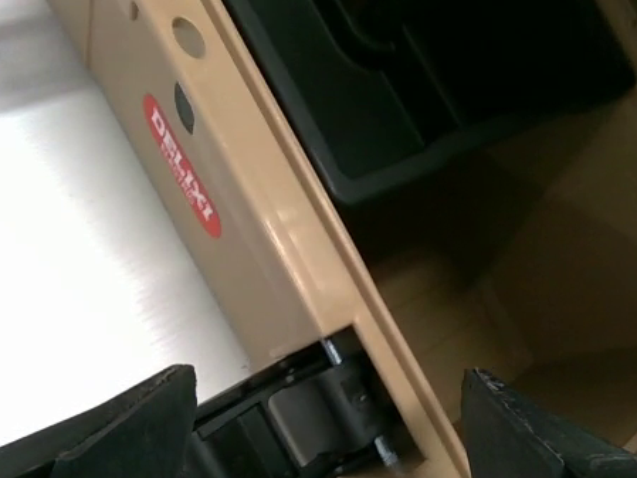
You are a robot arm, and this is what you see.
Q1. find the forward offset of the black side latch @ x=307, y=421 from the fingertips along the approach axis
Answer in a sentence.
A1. Ignoring sideways offset, the black side latch @ x=307, y=421 is ahead of the fingertips along the tool axis by 7 mm.

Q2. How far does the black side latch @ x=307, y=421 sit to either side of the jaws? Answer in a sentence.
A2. The side-to-side move that centers the gripper on the black side latch @ x=307, y=421 is 7 mm to the left.

